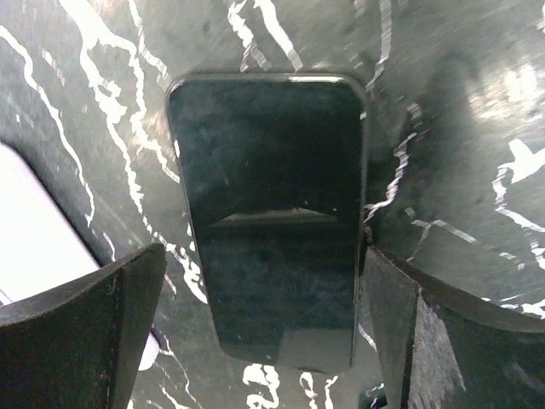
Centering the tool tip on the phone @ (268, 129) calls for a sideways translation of 0.4 centimeters to the right.
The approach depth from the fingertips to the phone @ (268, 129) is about 2.0 centimeters.
